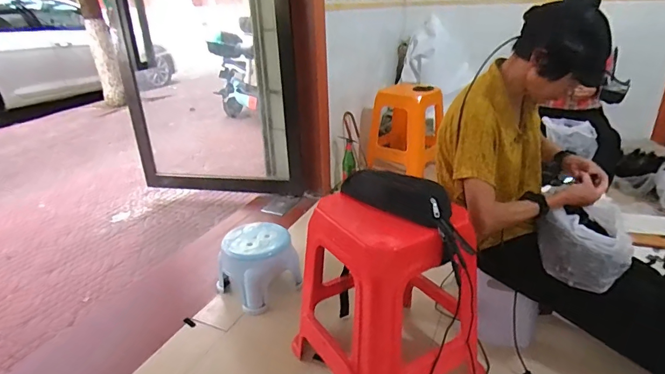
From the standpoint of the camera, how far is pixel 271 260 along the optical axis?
1350mm

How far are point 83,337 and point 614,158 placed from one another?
7.628 feet

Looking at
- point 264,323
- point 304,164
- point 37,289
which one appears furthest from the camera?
point 304,164

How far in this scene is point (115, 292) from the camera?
1.42 m

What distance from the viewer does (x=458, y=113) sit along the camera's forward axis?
41.38 inches

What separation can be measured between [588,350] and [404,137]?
1.30 metres

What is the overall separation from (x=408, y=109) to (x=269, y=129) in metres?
0.71

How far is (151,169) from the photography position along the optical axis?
205.7cm

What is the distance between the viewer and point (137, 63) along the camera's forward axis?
205.5 cm

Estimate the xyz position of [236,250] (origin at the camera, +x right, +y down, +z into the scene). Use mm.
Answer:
(-310, 207, 1350)

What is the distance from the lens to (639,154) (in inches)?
78.69

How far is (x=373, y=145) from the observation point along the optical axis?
2244mm

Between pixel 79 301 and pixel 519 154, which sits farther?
pixel 79 301

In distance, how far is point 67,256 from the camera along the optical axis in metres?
1.61

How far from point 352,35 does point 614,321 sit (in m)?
1.82

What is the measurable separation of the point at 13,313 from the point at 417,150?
5.856 ft

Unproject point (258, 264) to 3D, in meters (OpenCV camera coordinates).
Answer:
(-0.236, 0.248, 1.336)

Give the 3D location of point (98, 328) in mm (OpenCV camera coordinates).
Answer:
(-709, 428, 1260)

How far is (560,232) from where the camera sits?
3.182 feet

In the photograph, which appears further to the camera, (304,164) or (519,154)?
(304,164)

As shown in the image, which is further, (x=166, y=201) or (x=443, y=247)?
(x=166, y=201)

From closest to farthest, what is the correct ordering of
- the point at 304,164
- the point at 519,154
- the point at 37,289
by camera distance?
the point at 519,154, the point at 37,289, the point at 304,164

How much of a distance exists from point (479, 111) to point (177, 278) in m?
1.14
